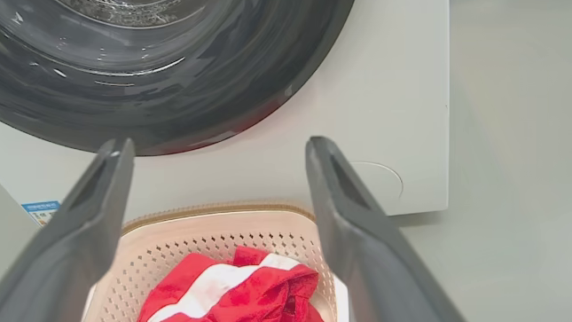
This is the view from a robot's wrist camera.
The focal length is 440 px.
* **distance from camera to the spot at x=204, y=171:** 552 millimeters
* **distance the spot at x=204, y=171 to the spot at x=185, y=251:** 105 millimeters
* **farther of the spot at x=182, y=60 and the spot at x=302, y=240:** the spot at x=302, y=240
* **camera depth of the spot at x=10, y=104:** 461 millimeters
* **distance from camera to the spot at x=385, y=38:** 435 millimeters
